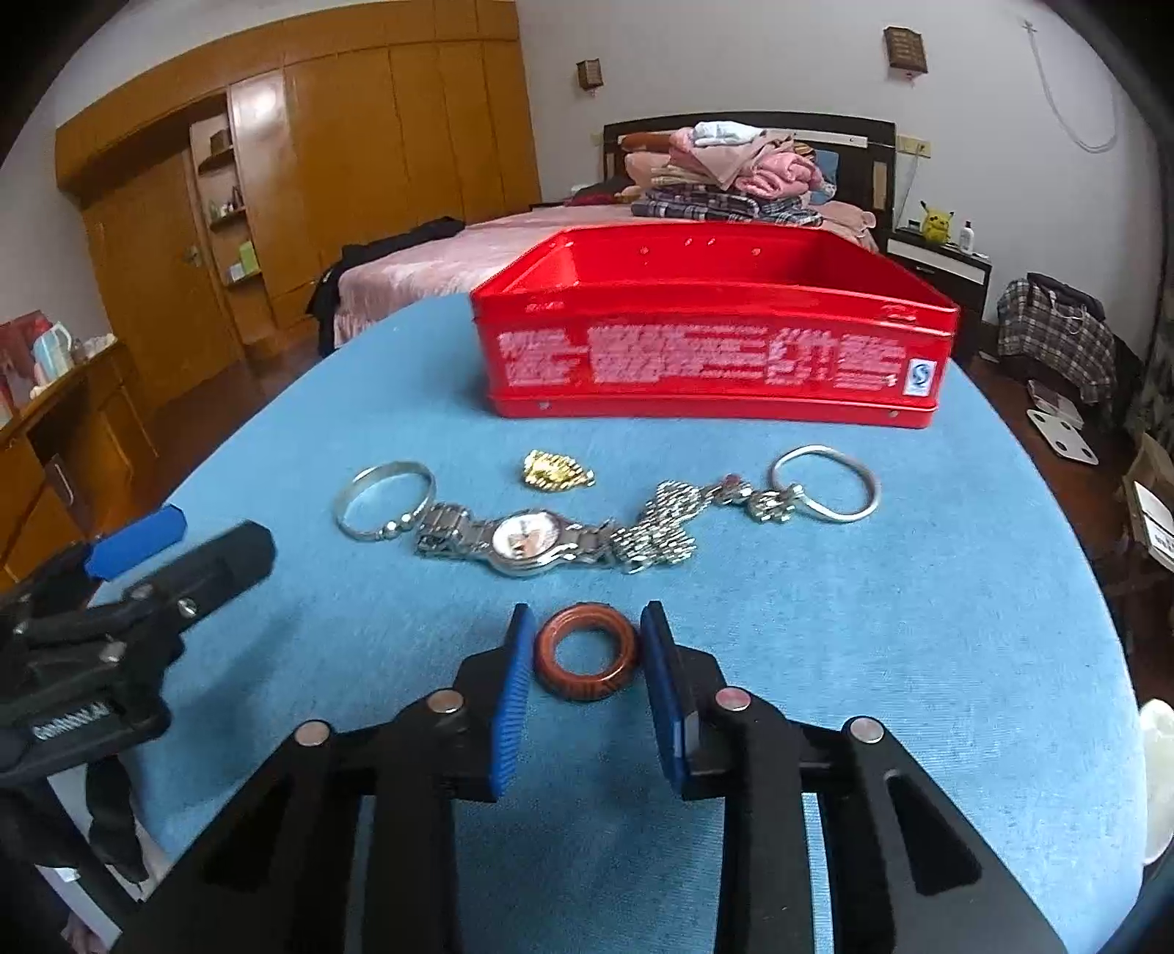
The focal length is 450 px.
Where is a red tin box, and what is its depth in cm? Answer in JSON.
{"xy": [674, 319], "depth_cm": 18.2}
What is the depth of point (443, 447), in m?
0.220
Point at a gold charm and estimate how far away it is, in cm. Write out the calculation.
Position in the image: (548, 472)
Edges: (523, 466), (593, 481)
Span in the image = √((593 − 523)² + (481 − 466)²) = 72 px
Real span ≈ 3.0 cm
Depth = focal length × real span ÷ span in the image = 450 × 3.0 ÷ 72 = 18.8 cm
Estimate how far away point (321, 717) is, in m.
0.113
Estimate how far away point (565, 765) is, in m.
0.101
